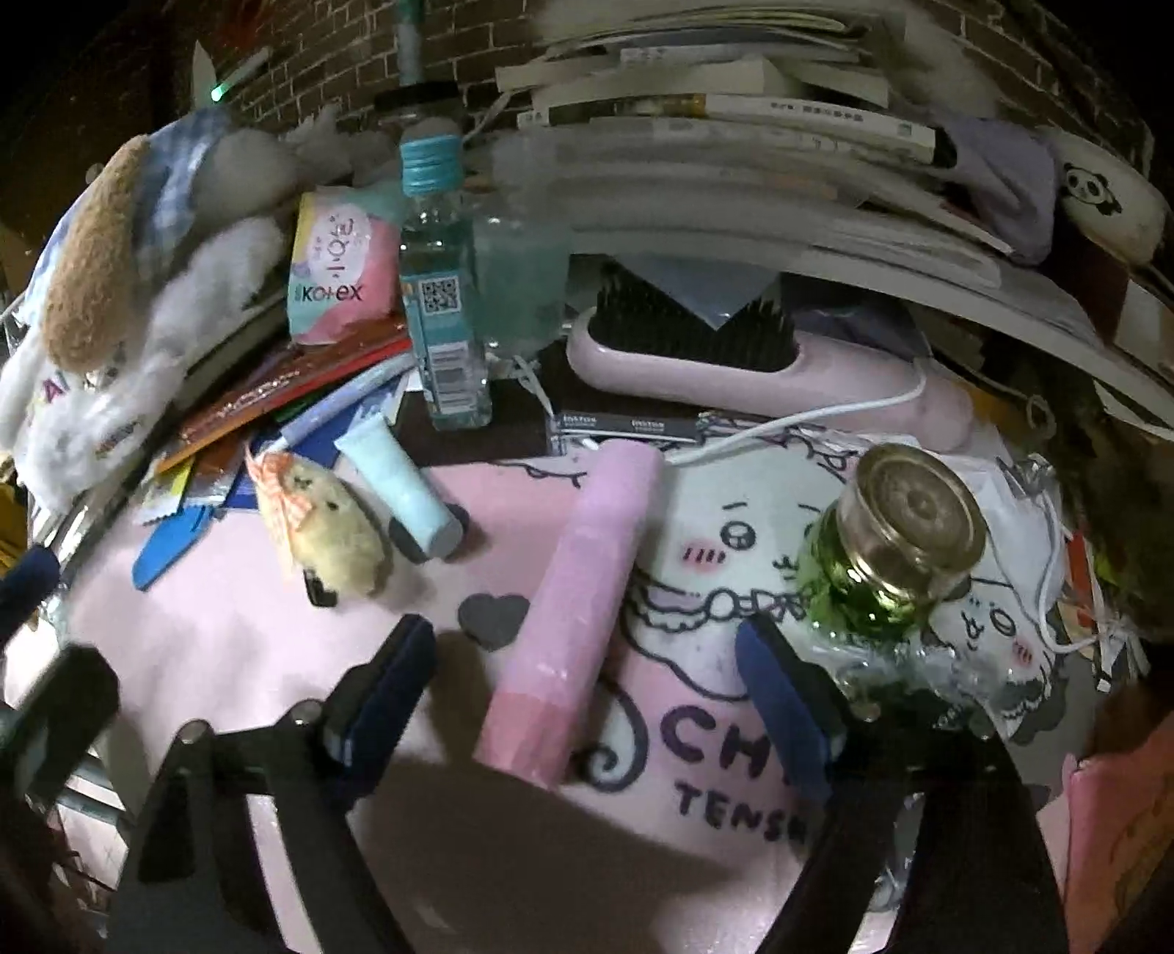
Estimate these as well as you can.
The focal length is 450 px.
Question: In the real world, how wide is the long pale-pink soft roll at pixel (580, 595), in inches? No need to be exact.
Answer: roughly 1 in

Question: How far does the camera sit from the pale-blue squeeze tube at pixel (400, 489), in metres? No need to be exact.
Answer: The depth is 0.14 m.

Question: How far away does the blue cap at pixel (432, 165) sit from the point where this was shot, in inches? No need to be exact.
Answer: 4 in.

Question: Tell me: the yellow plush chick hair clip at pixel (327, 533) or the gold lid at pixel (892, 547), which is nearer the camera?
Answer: The closer one is the gold lid.

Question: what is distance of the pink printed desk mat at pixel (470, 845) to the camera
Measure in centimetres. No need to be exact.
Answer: Roughly 8 cm.

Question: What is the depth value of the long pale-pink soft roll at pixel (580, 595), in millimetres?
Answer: I'd say 119 mm.

